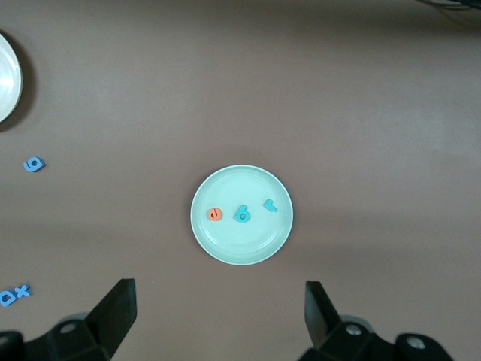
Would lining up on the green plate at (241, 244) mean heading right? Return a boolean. true
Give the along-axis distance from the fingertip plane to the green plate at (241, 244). The forward offset of the green plate at (241, 244) from the gripper's fingertips along the gripper's axis is 41.8 cm.
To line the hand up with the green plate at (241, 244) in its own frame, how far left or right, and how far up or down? The alignment correction needed for the green plate at (241, 244) in the gripper's frame is 1.3 cm right and 11.8 cm down.
